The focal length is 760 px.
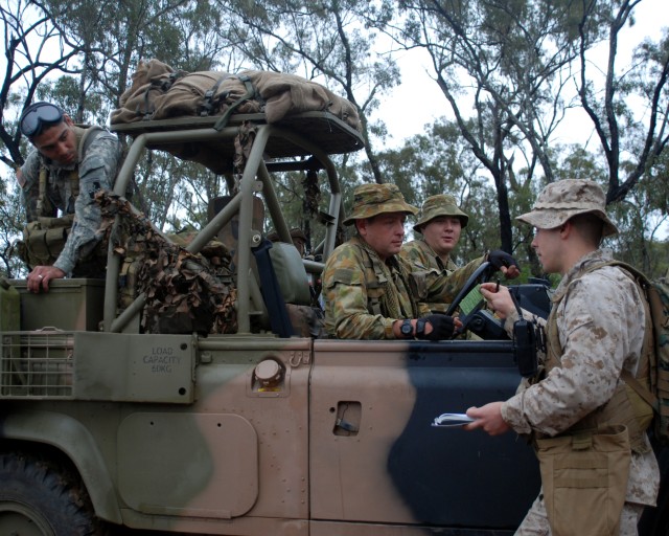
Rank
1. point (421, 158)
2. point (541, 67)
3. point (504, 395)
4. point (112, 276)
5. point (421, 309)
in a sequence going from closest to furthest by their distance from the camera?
point (504, 395)
point (112, 276)
point (421, 309)
point (541, 67)
point (421, 158)

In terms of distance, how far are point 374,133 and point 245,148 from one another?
75.0 feet

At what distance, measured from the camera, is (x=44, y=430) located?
11.3 feet

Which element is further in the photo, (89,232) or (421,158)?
(421,158)

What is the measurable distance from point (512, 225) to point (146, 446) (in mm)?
20585

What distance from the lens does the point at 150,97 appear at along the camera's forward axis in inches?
152

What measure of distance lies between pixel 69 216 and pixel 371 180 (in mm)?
21754

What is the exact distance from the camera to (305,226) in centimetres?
609

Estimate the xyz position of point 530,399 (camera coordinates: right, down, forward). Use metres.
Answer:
(0.61, 0.41, 2.38)

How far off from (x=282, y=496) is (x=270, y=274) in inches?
38.3

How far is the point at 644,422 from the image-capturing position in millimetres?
2445

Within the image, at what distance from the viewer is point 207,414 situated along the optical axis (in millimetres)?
3295

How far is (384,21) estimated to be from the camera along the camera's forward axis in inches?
855

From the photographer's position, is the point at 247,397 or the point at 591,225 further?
the point at 247,397

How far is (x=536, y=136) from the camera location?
68.3 feet

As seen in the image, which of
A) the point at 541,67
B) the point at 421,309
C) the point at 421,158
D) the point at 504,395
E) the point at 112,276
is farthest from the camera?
the point at 421,158

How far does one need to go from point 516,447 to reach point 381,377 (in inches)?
23.4

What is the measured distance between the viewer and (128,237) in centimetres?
362

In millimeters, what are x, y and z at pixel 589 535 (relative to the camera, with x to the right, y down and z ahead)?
(759, 797, 2275)

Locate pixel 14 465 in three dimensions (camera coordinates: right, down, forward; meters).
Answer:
(-1.49, 0.92, 3.54)

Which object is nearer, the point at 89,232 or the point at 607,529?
the point at 607,529

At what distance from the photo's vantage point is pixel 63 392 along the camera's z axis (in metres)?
3.45

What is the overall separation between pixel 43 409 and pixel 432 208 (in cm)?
287
